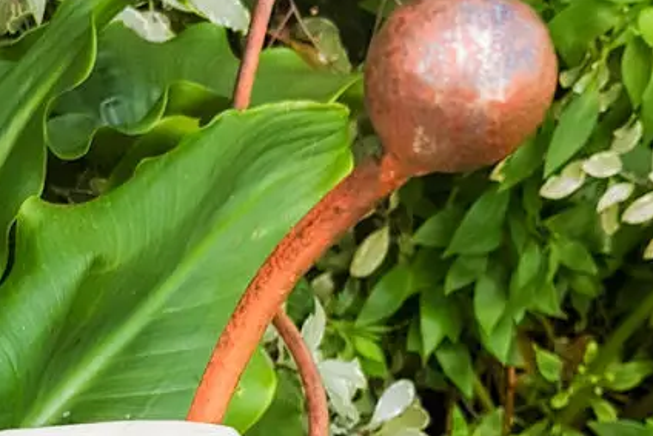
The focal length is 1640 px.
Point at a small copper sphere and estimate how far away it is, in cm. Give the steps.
Location: (459, 77)
Opposite edges: (385, 147), (532, 11)
Size in the image = sqrt((532 - 385)^2 + (147 - 11)^2) = 200 px
True size: about 4.3 cm
Distance from the camera = focal length * true size / size in the image = 1640 * 4.3 / 200 = 35.3 cm
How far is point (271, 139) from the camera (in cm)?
55.5
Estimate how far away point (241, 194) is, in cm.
55.2
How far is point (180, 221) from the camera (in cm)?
55.8
